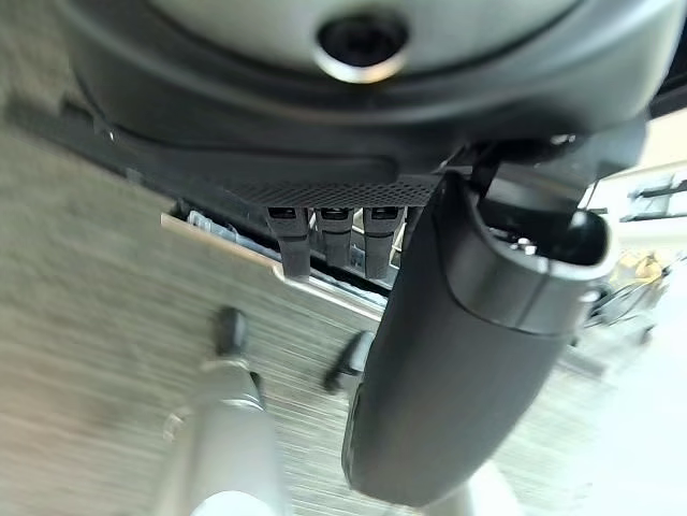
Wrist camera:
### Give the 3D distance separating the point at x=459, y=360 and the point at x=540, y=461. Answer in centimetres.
137.8 cm

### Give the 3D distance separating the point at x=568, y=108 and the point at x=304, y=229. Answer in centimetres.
11.7 cm

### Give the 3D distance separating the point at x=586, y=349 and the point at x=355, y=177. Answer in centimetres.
129.8 cm

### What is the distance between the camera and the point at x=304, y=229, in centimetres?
15.2 cm, roughly.

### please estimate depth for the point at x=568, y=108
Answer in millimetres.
49 mm, roughly.

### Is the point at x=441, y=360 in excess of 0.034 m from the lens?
Yep.

